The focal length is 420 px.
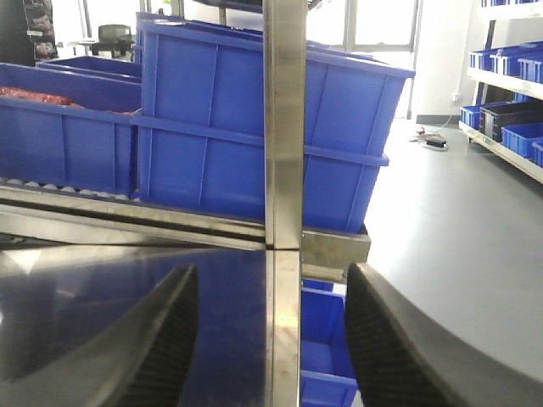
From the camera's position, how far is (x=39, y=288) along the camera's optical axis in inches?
24.15

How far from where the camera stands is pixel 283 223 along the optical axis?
2.349 ft

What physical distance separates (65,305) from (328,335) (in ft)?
2.871

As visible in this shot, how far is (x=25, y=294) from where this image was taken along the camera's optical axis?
23.61 inches

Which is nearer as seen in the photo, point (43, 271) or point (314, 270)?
point (43, 271)

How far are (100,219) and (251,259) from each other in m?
0.302

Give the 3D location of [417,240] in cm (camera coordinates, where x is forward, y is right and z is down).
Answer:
(248.2, 86.2, 29.5)

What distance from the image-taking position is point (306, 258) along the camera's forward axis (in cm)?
79.2

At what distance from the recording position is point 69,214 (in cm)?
77.6

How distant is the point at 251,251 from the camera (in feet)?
2.387

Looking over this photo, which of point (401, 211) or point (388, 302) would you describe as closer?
point (388, 302)

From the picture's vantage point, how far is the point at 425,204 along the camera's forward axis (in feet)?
9.726

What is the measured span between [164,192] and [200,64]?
255 mm

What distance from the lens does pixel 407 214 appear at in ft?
9.207

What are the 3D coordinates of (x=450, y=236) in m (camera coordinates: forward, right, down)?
(2.521, 1.071, 0.274)

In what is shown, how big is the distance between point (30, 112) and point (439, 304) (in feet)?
5.831

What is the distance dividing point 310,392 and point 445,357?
3.238 ft

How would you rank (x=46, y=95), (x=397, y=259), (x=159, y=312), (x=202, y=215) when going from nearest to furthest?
(x=159, y=312), (x=202, y=215), (x=46, y=95), (x=397, y=259)

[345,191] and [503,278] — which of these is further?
[503,278]

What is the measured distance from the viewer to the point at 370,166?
2.531ft

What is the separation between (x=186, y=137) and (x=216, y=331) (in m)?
0.373

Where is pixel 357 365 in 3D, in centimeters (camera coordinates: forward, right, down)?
(11.0, 2.3, 4.5)

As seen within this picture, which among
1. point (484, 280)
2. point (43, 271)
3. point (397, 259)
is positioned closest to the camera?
point (43, 271)
